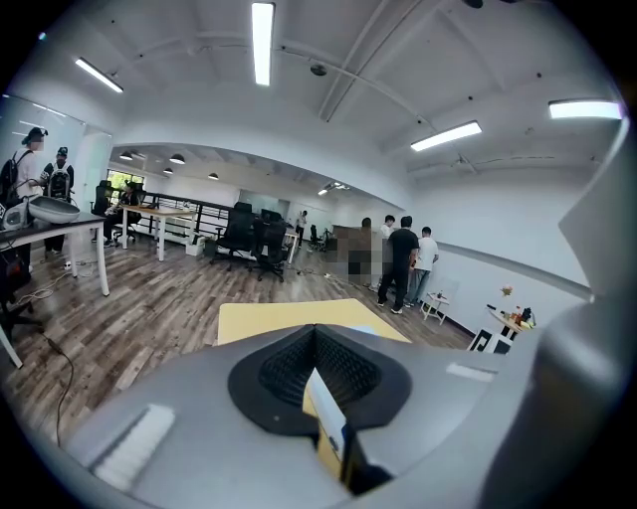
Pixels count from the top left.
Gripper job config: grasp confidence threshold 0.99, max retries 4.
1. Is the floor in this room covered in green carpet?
No, it's wood-look planks.
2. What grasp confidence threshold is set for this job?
The grasp confidence threshold is set to 0.99.
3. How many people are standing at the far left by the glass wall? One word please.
Two
4. I want to know how far the point at <360, 187> is from the camera. Give it in centimeters.
Around 334 centimetres
5. Roughly how far is the table @ <290, 321> from the point at <417, 260> in the actual scene? Give it in centimeters.
Around 330 centimetres
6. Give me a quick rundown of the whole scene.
It's a wide fisheye view of an open office with white walls, strip lights and a wood-look floor. Desks and black office chairs are spread around, and small groups of people stand on the left and right. In the foreground is a grey device with a dark, ridged opening and a pale yellow surface just beyond it.
